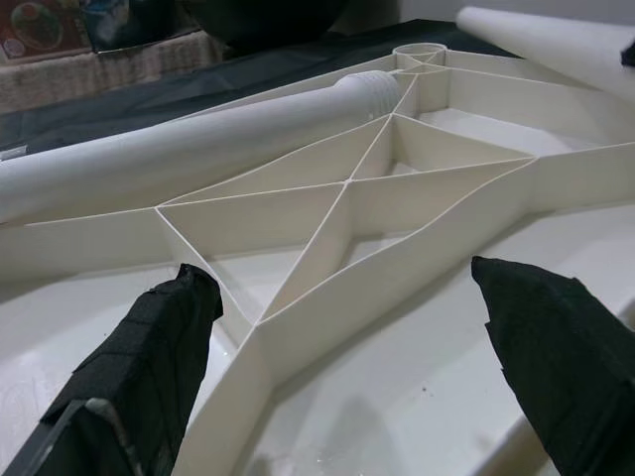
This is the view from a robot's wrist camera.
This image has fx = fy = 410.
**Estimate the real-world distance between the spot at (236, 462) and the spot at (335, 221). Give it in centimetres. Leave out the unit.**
10.9

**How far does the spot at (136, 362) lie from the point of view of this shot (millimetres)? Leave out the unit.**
64

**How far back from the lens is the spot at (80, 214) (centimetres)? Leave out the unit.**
21.5

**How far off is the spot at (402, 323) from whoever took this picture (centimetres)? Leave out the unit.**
15.8

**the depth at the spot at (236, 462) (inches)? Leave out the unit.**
4.8

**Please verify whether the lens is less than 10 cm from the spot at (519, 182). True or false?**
false

